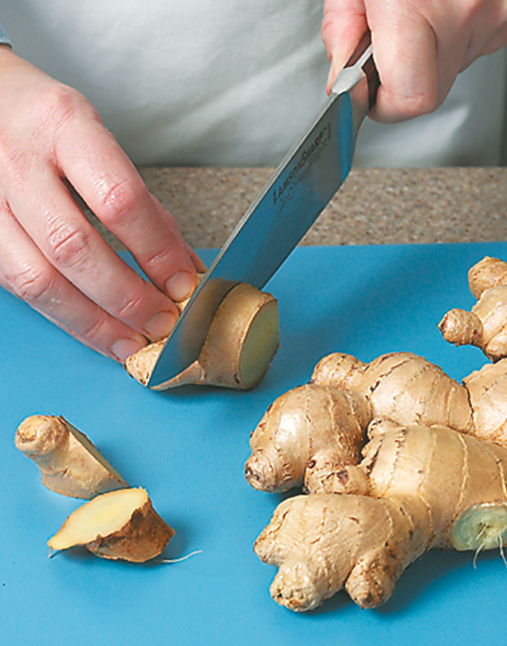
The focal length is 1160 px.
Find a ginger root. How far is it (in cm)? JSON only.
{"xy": [349, 416], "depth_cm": 47.1}
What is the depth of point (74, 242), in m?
0.508
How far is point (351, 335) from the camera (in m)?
0.562
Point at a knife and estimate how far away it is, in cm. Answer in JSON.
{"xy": [279, 211], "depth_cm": 52.0}
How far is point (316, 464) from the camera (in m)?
0.461
